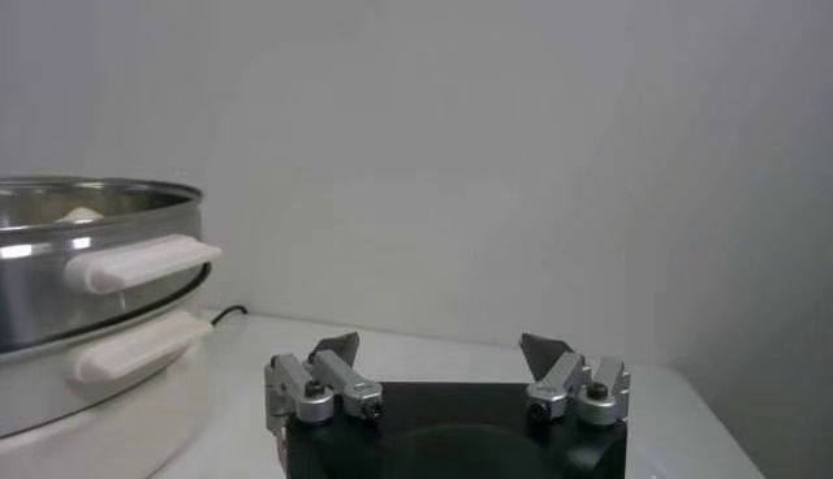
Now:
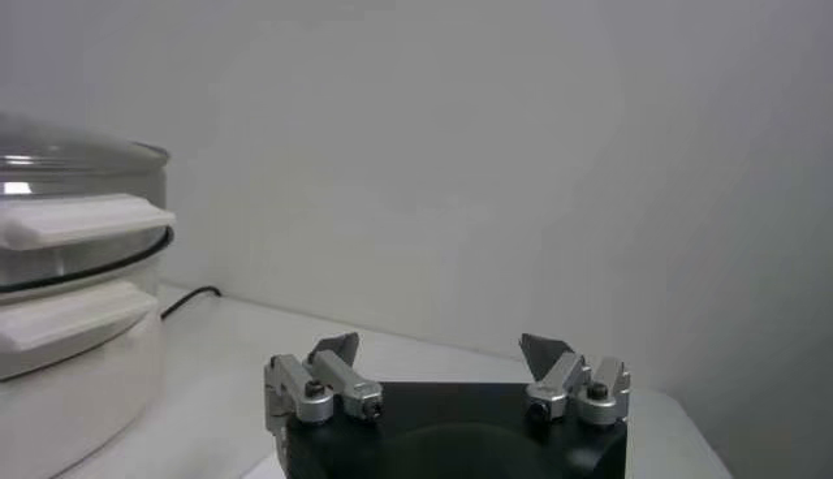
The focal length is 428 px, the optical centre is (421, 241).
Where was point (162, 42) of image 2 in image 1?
[172, 81]
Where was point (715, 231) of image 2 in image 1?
[702, 216]
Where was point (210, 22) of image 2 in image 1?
[216, 59]
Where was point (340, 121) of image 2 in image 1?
[346, 142]
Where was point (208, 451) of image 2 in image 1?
[262, 455]
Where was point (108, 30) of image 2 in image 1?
[121, 74]
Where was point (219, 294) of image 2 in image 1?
[245, 312]
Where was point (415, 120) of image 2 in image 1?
[417, 136]
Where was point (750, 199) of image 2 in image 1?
[731, 185]
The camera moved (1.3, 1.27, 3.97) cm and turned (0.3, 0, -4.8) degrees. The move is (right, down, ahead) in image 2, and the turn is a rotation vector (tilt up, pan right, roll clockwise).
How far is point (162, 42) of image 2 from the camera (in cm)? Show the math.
Match in image 1: (172, 81)
Lens distortion: small
Without the rotation = (172, 81) rotated by (-0.3, 0, 4.8) degrees = (187, 63)
Parallax in x = 187 - 162 = 25 px
Pixels from centre = 187 - 421 = -234 px
Depth = (focal length · move right - pixels from centre · move ahead) / parallax = (428 · 1.3 - (-234) · 3.97) / 25 = (556.4 - (-928.98)) / 25 = 1485.38 / 25 = 59.4 cm
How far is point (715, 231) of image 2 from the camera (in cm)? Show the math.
Match in image 1: (702, 216)
Lens distortion: small
Without the rotation = (702, 216) rotated by (-0.3, 0, 4.8) degrees = (703, 242)
Parallax in x = 703 - 715 = -12 px
Pixels from centre = 703 - 421 = 282 px
Depth = (focal length · move right - pixels from centre · move ahead) / parallax = (428 · 1.3 - 282 · 3.97) / (-12) = (556.4 - 1119.54) / (-12) = -563.14 / (-12) = 46.9 cm
